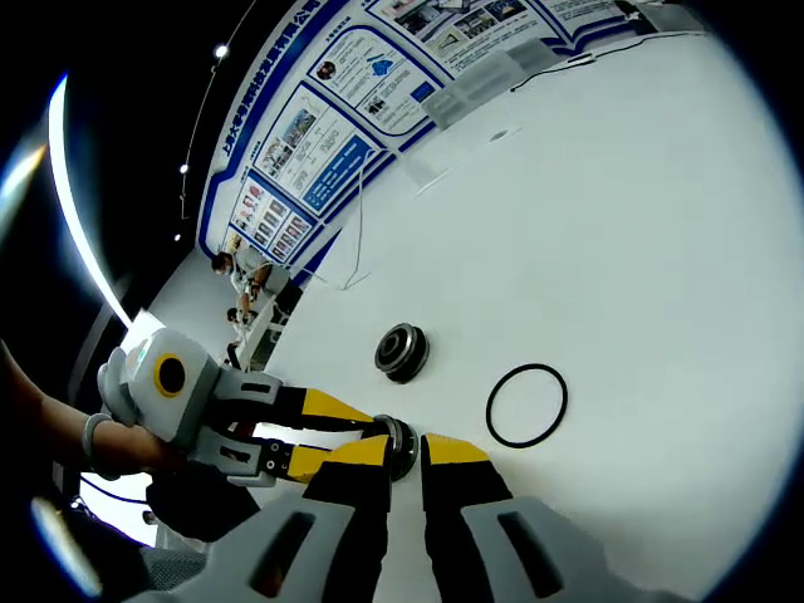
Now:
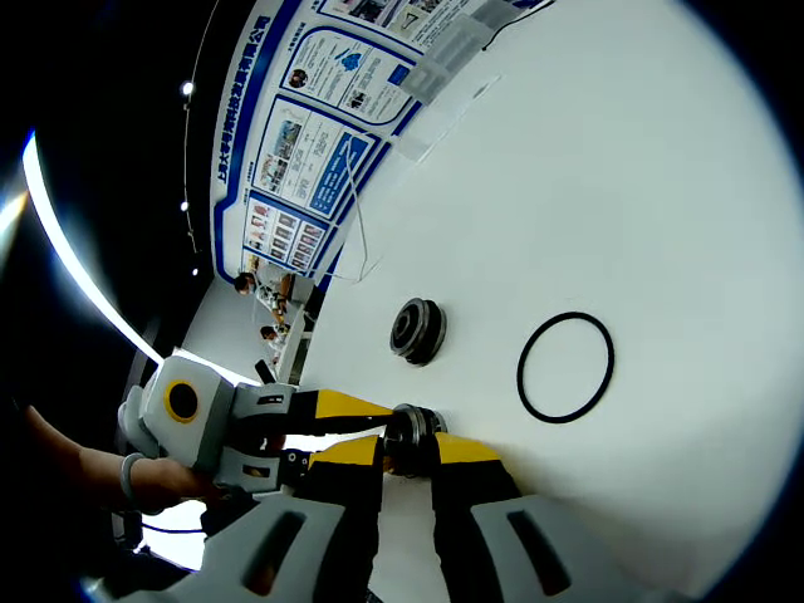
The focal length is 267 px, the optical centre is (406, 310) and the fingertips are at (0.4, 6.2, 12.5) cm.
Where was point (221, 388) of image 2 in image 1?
[207, 368]
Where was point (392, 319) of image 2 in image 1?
[378, 336]
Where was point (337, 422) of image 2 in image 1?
[320, 421]
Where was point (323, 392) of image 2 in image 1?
[311, 391]
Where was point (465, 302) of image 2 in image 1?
[447, 334]
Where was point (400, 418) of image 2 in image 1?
[378, 426]
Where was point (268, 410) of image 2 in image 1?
[251, 397]
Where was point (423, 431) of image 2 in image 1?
[399, 441]
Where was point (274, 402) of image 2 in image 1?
[259, 391]
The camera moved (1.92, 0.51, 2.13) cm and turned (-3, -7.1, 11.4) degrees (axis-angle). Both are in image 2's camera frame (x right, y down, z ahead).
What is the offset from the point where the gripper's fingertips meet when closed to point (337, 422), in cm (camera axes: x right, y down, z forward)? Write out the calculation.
In image 1: (320, 421)
Lens distortion: small
With the camera's turn undone = (320, 421) rotated by (3, 7.1, -11.4) degrees = (377, 413)
Disparity in x = 377 - 337 = 40 px
Pixels from centre = 377 - 406 = -29 px
Depth = (focal length · move right - pixels from centre · move ahead) / disparity = (267 · 1.92 - (-29) · 2.13) / 40 = (512.64 - (-61.77)) / 40 = 574.41 / 40 = 14.4 cm
Right of the camera ≈ -4.1 cm
Down from the camera ≈ 6.6 cm
From the fingertips = (right, down, depth) - fingertips = (-4.1, 6.6, 14.4) - (0.4, 6.2, 12.5) = (-4.5, 0.4, 1.9) cm
Between the fingers? no
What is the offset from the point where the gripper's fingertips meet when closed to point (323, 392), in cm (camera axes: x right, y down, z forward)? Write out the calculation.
In image 1: (311, 391)
Lens distortion: small
With the camera's turn undone = (311, 391) rotated by (3, 7.1, -11.4) degrees = (363, 387)
Disparity in x = 363 - 323 = 40 px
Pixels from centre = 363 - 406 = -43 px
Depth = (focal length · move right - pixels from centre · move ahead) / disparity = (267 · 1.92 - (-43) · 2.13) / 40 = (512.64 - (-91.59)) / 40 = 604.23 / 40 = 15.1 cm
Right of the camera ≈ -5.1 cm
Down from the camera ≈ 4.9 cm
From the fingertips = (right, down, depth) - fingertips = (-5.1, 4.9, 15.1) - (0.4, 6.2, 12.5) = (-5.5, -1.3, 2.6) cm
Between the fingers? no
